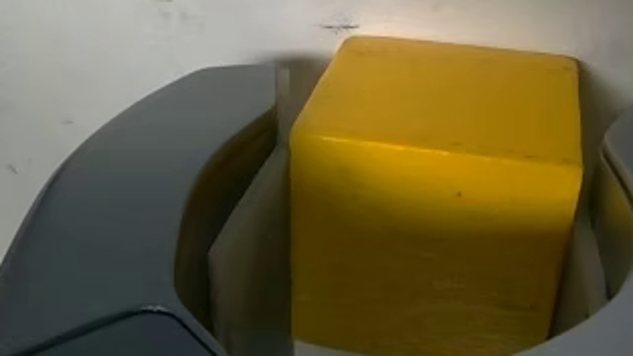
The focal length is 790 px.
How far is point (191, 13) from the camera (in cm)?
14.9
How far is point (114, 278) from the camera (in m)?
0.08
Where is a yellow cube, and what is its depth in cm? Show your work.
Position in the image: (435, 152)
Edge pixels: (292, 190), (574, 218)
Apparent size = √((574 - 292)² + (218 - 190)²) = 283 px
Physical size ≈ 3.8 cm
Distance = focal length · physical size / apparent size = 790 · 3.8 / 283 = 10.6 cm
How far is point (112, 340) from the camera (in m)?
0.07
